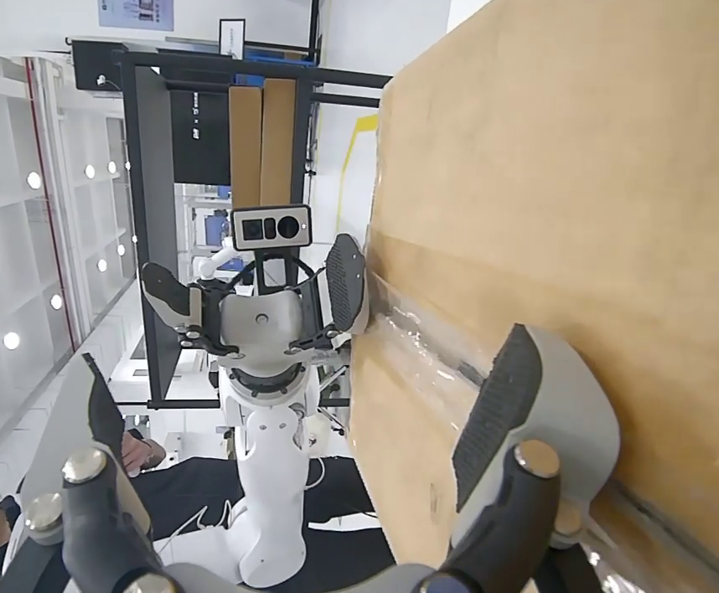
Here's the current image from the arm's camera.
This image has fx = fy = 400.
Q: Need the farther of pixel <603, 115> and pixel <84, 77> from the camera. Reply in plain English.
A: Pixel <84, 77>, it's more distant.
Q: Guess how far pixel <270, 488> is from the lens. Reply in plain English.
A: 40.0 cm or so.
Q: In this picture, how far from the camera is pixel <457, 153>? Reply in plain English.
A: The depth is 17.0 cm.
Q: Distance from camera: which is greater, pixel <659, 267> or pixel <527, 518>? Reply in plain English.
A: Pixel <659, 267> is the more distant one.
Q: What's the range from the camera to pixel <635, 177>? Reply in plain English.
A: 9.8 cm, roughly.
